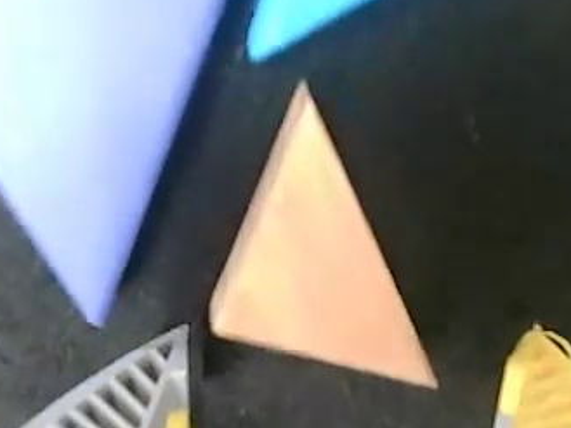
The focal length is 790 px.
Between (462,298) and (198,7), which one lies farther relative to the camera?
(462,298)

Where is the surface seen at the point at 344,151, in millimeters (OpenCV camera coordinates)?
(8, -8, 103)

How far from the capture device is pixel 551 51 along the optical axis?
98 millimetres

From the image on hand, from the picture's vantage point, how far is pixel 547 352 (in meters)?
0.12

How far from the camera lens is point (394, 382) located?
122 mm

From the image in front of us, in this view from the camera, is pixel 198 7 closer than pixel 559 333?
Yes

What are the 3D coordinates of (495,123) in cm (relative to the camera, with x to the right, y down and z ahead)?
(2.6, -1.1, 10.2)

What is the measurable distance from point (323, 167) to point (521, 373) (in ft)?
0.14

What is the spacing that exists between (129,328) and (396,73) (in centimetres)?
5.3

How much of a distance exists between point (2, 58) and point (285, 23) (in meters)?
0.03

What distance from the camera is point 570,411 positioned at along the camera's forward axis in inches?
4.13

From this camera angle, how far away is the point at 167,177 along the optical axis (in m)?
0.10

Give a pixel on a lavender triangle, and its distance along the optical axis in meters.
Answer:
(82, 84), 0.087 meters

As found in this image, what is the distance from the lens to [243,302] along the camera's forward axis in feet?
0.36

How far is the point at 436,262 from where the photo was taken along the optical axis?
0.11 metres

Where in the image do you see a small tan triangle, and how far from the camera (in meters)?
(306,259), 0.107 meters

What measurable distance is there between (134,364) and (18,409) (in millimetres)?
27

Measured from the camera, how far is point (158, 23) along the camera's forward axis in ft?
0.28
